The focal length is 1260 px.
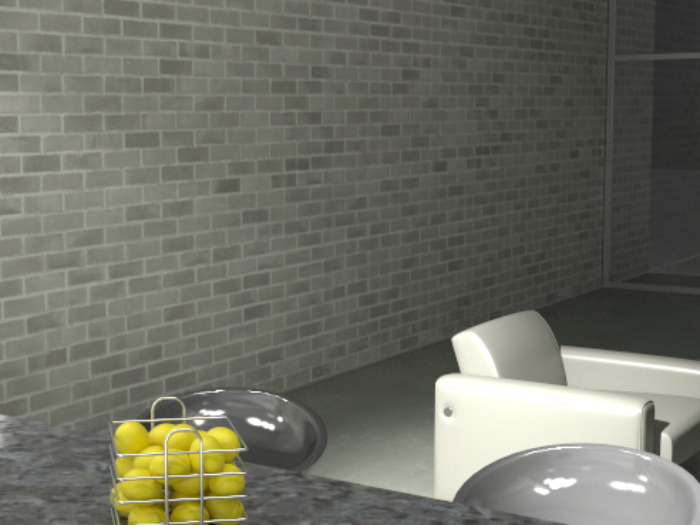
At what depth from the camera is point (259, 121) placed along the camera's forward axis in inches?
268

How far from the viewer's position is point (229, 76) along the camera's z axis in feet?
21.4

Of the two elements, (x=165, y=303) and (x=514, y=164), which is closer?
(x=165, y=303)

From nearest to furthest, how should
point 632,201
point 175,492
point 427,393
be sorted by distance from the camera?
1. point 175,492
2. point 427,393
3. point 632,201

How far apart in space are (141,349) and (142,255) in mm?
457

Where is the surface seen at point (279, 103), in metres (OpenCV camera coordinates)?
(-0.39, -0.88, 6.95)

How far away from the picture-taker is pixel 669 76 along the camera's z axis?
36.1ft

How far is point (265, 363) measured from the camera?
275 inches

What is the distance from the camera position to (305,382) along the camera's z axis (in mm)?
7358

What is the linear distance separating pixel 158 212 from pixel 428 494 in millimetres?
1907

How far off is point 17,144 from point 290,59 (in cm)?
216

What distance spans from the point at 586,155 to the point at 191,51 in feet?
18.0

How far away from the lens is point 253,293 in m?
6.85

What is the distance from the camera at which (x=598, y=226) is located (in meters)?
11.3

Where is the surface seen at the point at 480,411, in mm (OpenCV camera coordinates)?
(499, 579, 4985)

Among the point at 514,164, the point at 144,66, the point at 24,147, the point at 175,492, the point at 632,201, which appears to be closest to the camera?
the point at 175,492

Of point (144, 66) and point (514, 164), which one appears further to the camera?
point (514, 164)

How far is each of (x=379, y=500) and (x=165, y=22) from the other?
4.42 metres

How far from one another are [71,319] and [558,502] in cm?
350

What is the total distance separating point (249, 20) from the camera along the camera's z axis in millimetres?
6658

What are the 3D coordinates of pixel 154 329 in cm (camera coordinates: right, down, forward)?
(-96, 33, 613)

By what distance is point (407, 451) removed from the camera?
5988 millimetres

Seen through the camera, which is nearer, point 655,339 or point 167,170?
point 167,170
